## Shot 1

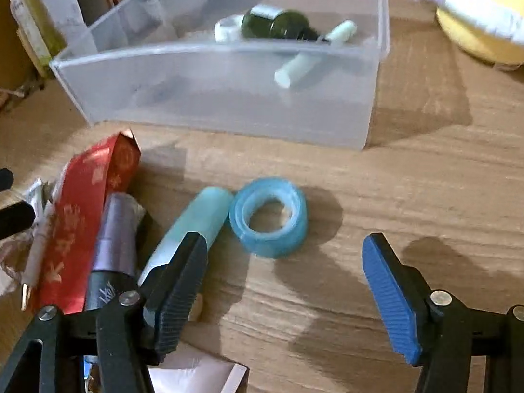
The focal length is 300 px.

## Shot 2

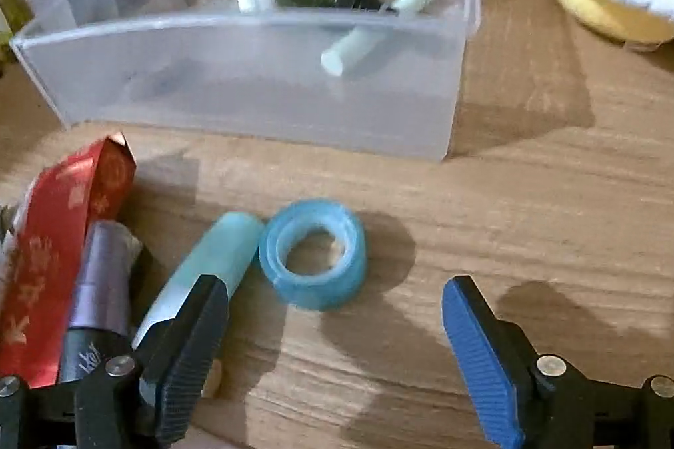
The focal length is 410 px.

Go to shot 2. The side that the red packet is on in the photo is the left.
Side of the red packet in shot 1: left.
